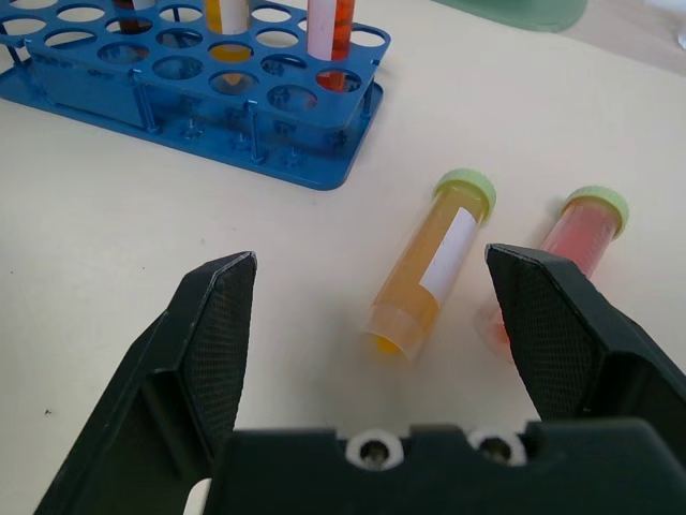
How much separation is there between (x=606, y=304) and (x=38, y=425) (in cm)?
18.5

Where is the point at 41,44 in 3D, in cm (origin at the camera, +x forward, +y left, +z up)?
(23.6, 16.8, 11.9)

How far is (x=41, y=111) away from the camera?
0.871ft

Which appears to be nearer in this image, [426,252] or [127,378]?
[127,378]

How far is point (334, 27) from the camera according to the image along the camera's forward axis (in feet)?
0.82

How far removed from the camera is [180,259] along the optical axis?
207 mm

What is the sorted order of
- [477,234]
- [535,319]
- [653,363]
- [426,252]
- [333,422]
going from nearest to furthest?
[653,363]
[535,319]
[333,422]
[426,252]
[477,234]

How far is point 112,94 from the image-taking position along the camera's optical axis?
0.25 meters

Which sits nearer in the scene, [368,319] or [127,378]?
[127,378]

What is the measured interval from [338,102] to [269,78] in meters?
0.04

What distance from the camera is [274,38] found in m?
0.29

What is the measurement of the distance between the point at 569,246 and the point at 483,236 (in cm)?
4.5

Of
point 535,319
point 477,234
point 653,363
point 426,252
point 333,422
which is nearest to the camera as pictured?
point 653,363

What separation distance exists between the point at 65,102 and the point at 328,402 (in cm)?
24.4

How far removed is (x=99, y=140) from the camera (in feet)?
0.84

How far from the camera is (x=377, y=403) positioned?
0.17 meters

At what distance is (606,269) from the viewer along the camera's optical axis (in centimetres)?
23.5

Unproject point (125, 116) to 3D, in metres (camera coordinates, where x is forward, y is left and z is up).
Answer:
(0.257, 0.131, 0.085)

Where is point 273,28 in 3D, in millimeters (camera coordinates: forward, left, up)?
(285, 44, 154)

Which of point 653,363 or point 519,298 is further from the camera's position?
point 519,298

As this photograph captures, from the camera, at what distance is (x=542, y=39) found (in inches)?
16.92

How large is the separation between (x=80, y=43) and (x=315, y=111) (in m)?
0.15
